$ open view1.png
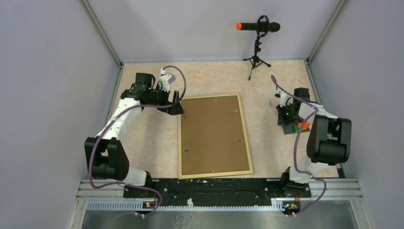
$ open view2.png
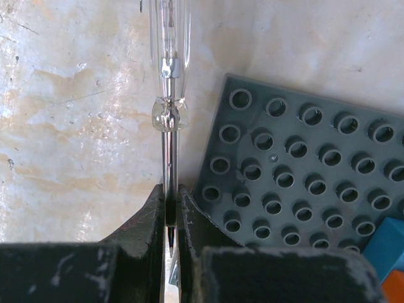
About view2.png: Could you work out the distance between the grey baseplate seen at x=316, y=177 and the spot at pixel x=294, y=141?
2.3 cm
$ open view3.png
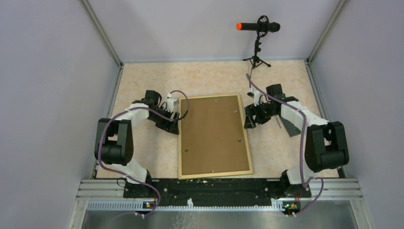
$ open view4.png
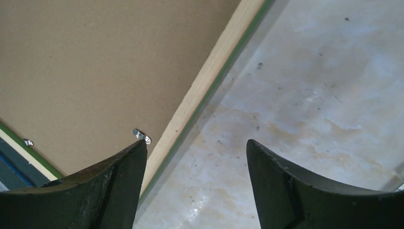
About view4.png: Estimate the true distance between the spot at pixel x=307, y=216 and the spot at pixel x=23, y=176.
44.3 cm
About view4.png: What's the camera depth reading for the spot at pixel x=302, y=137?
18.1 cm
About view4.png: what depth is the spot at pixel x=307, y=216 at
6.6 cm
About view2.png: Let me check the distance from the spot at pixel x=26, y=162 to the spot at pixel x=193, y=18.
11.7 cm
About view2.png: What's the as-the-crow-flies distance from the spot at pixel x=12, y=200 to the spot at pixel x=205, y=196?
11.6 cm
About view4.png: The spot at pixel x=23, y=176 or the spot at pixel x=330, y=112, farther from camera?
The spot at pixel x=23, y=176
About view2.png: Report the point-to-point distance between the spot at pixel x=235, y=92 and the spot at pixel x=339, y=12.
5.3 cm
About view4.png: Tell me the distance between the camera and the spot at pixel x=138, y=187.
12.5 cm
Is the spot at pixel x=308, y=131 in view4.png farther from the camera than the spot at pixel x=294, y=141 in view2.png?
Yep
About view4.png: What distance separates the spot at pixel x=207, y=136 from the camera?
21.1 cm
